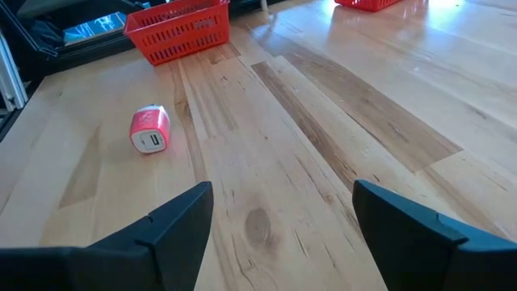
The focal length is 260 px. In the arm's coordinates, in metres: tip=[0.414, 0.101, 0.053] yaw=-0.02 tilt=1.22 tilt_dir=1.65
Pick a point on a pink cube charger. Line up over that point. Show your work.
Pink cube charger: pixel (149, 128)
Going straight down, the gripper lands at: (309, 257)
Offset right in the image ≈ -0.120 m
Offset up in the image ≈ 0.109 m
Image right, in the arm's axes = (cos(yaw), sin(yaw)) = (cos(-0.02), sin(-0.02)) = (1.000, -0.020)
Image up, in the arm's axes = (-sin(yaw), cos(yaw)) = (0.020, 1.000)
Move = offset right × image right + offset up × image up = -0.120 × (1.000, -0.020) + 0.109 × (0.020, 1.000) = (-0.118, 0.111) m
Target = tip + move = (0.414, 0.101) + (-0.118, 0.111) = (0.296, 0.212) m
Distance to move = √((-0.118)² + 0.111²) = 0.162 m
Lined up to begin with (within 0.02 m)? 0.162 ≥ 0.02, so no
